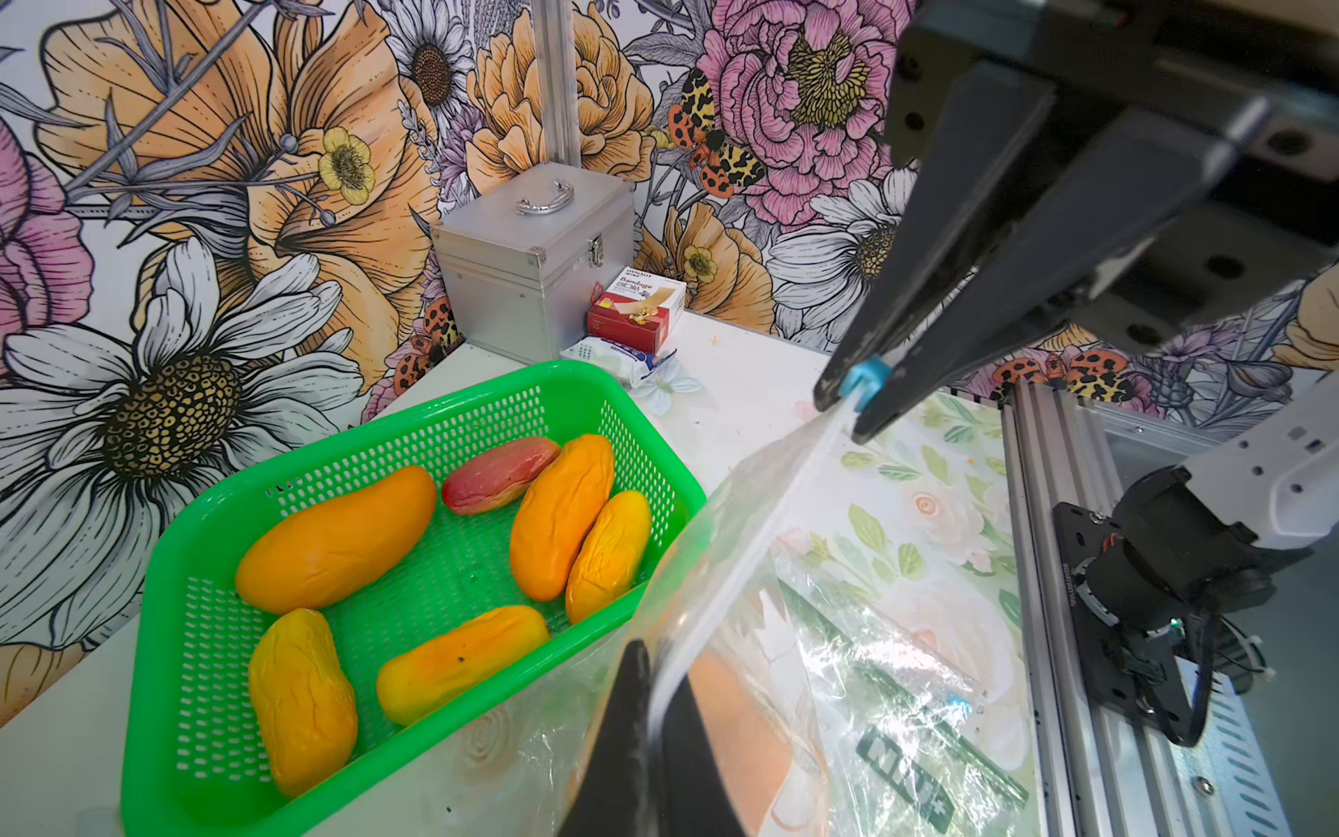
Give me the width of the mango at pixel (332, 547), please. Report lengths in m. 0.08 metres
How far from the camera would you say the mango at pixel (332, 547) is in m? 0.38 metres
